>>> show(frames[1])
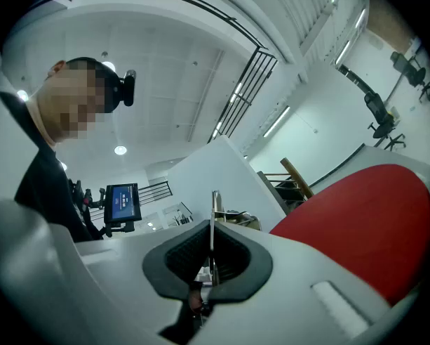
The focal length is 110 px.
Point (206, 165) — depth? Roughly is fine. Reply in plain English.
Measured from the camera, point (206, 165) is 2.1 meters away.
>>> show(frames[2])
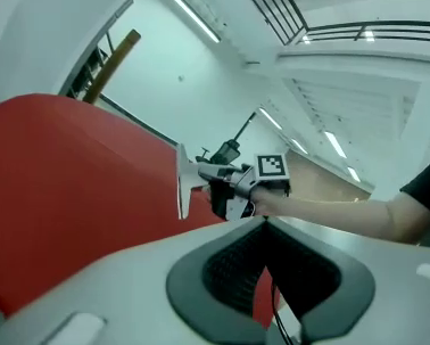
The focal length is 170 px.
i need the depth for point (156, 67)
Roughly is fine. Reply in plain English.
The camera's distance to point (156, 67) comes out to 3.1 meters.
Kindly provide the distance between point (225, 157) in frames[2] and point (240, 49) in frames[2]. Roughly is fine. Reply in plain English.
A string stretched from point (225, 157) in frames[2] to point (240, 49) in frames[2] would measure 2.5 meters.
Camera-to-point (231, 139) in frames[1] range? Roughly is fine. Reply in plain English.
Point (231, 139) in frames[1] lies at roughly 3.5 meters from the camera.
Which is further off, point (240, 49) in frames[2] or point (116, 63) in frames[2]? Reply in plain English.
Measured from the camera, the farther of point (240, 49) in frames[2] and point (116, 63) in frames[2] is point (240, 49) in frames[2].
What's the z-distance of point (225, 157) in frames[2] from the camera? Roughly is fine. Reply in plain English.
The camera's distance to point (225, 157) in frames[2] comes out to 3.9 meters.
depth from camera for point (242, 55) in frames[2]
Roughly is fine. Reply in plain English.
Measured from the camera, point (242, 55) in frames[2] is 3.4 meters away.
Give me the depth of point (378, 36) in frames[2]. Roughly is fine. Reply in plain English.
Looking through the camera, point (378, 36) in frames[2] is about 1.2 meters away.
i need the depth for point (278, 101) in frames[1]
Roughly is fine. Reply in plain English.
The estimated depth of point (278, 101) in frames[1] from the camera is 2.4 meters.
